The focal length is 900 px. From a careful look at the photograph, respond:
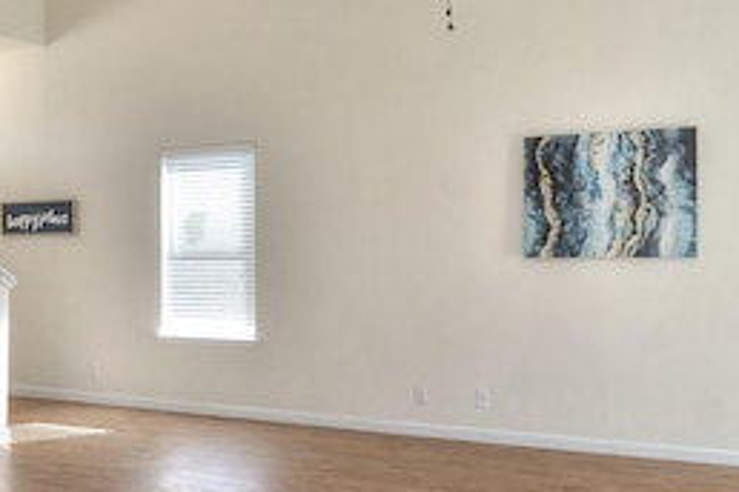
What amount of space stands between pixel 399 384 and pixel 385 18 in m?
2.56

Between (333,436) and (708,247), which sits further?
(333,436)

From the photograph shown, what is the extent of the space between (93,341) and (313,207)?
2431mm

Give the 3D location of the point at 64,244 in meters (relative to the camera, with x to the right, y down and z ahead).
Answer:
(-2.55, -0.01, 7.80)

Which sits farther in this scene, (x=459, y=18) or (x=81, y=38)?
(x=81, y=38)

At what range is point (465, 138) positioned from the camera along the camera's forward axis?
598 centimetres

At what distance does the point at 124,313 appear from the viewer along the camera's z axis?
749 centimetres

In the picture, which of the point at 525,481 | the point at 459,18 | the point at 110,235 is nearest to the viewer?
the point at 525,481

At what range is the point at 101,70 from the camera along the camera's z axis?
24.9ft

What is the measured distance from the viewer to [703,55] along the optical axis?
5.22 meters

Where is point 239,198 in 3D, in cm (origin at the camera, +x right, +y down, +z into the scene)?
(-98, -36, 697)

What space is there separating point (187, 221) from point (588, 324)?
332 cm

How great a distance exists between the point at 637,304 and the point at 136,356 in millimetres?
4095

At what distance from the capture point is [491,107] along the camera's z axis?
5.89m

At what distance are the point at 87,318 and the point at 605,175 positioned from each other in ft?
14.8

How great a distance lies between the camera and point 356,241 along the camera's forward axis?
6.40 meters

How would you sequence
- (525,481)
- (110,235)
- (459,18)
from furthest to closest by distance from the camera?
(110,235), (459,18), (525,481)

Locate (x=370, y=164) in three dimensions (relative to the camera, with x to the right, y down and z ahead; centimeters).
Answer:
(2, -57, 634)

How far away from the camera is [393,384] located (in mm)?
6281

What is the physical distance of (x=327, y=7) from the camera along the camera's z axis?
651cm

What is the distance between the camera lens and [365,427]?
6.38 meters

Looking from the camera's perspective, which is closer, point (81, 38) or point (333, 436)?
point (333, 436)

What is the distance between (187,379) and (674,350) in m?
3.77
